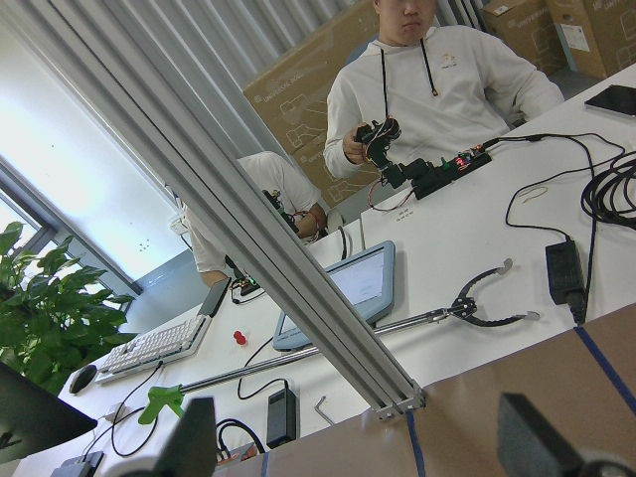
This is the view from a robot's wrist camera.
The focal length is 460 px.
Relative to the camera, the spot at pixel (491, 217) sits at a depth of 0.94 m.
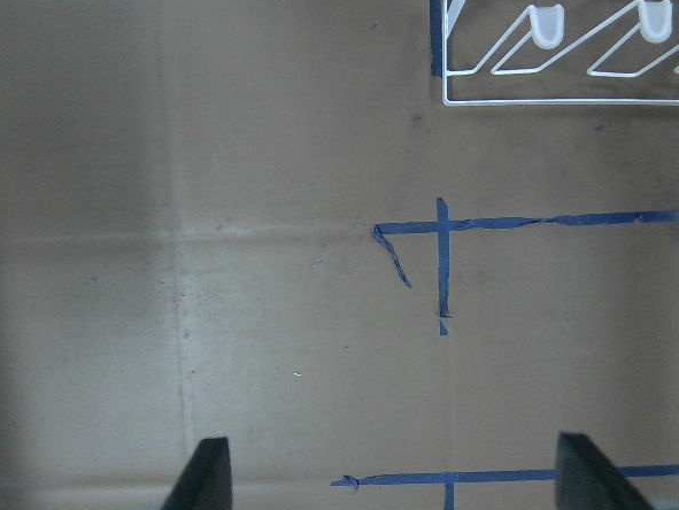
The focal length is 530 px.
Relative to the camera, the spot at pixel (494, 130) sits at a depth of 0.48 m.
